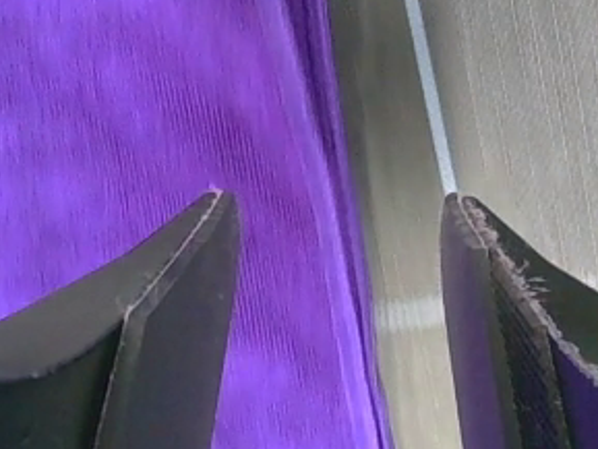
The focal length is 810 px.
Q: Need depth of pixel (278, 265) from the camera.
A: 7.6 inches
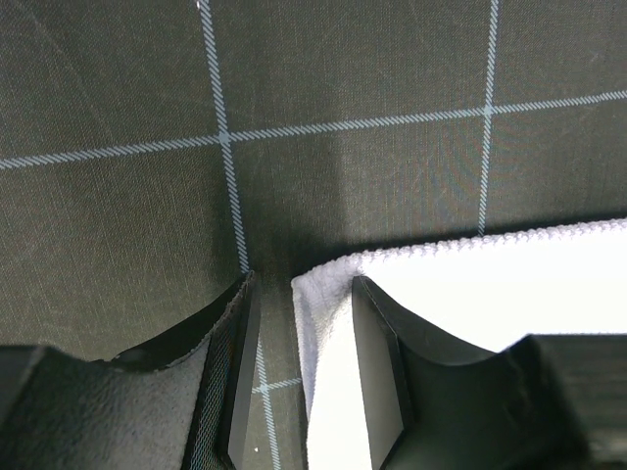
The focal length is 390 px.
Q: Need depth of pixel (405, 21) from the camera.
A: 5.3 inches
